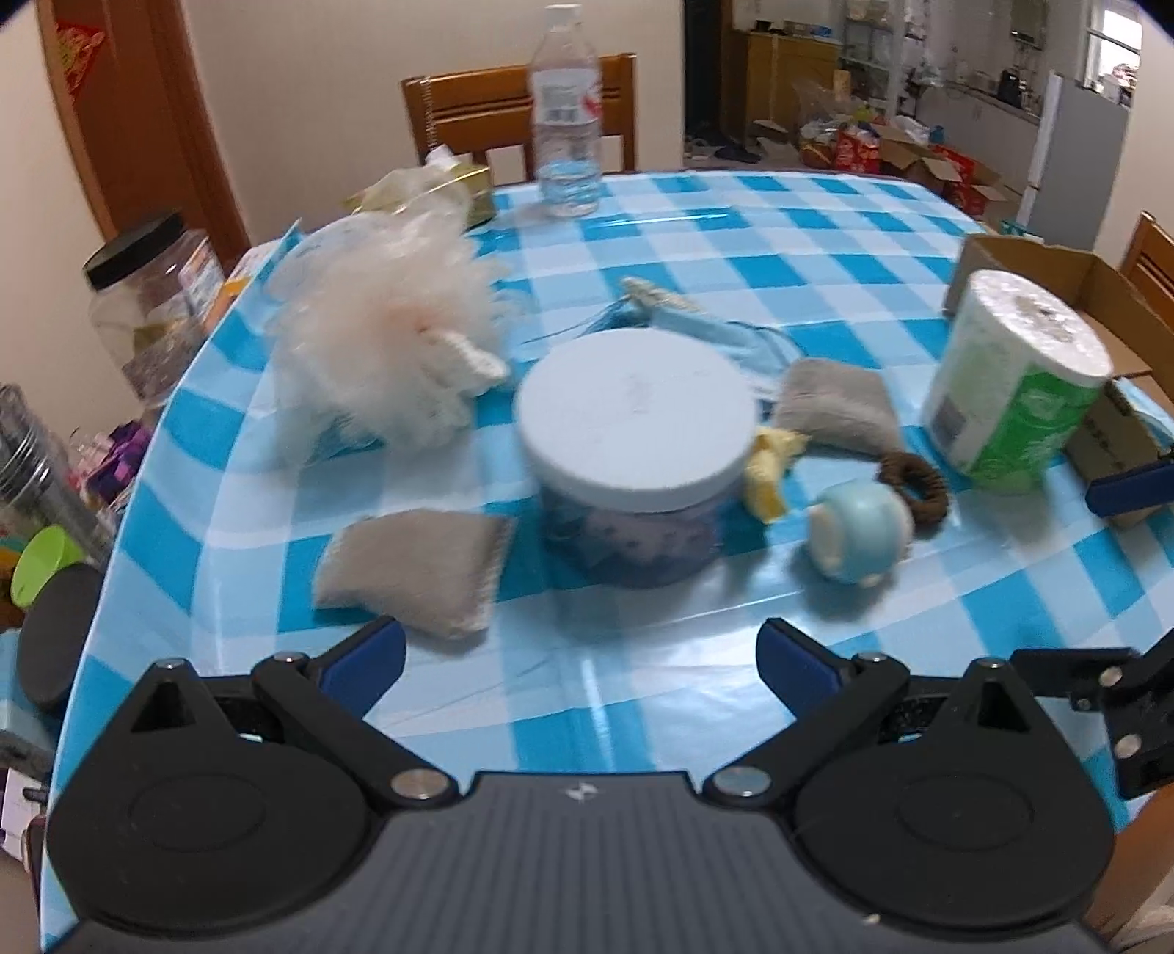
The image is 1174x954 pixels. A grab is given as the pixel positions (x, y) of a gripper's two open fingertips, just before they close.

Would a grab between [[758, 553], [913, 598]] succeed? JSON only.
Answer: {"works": false, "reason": "slips"}

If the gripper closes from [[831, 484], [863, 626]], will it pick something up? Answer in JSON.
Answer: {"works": true}

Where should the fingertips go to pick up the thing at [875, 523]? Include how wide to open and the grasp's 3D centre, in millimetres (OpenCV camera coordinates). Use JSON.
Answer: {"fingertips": [[784, 508], [908, 587]], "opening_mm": 71, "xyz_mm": [122, 25, 231]}

